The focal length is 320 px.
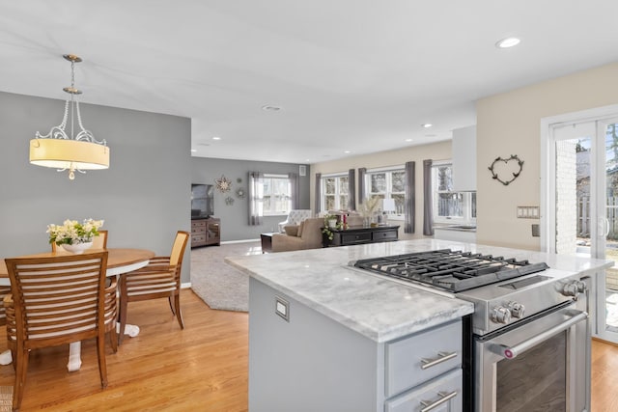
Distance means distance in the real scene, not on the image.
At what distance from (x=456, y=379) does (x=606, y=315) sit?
2888 mm

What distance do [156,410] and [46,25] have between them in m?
2.59

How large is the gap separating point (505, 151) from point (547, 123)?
45 cm

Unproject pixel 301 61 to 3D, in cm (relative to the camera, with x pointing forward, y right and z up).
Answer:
(273, -6, 122)

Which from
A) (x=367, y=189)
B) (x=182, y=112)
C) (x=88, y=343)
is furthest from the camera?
(x=367, y=189)

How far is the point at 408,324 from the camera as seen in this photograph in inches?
36.4

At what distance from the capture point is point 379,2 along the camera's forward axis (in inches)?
75.4

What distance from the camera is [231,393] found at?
213 cm

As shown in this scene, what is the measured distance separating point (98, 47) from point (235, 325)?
2.68 metres

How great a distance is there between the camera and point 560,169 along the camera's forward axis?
318 centimetres

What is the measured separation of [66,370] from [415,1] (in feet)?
11.3

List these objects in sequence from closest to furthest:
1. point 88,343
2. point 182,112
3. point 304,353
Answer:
point 304,353
point 88,343
point 182,112

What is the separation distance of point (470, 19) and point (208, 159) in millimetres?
7968

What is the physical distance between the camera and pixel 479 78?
3119 millimetres

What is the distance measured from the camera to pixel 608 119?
9.33 ft

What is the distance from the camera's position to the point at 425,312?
1.00m

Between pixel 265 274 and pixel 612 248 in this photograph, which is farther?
pixel 612 248

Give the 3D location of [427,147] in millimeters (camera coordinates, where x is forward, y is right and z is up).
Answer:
(6895, 2515, 1252)

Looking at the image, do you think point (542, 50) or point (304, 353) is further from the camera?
point (542, 50)

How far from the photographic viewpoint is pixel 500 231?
3.57 metres

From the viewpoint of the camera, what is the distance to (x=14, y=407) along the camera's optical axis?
6.35 ft

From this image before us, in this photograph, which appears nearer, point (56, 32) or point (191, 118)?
point (56, 32)

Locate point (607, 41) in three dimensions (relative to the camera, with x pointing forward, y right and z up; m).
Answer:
(2.40, 2.21, 1.21)
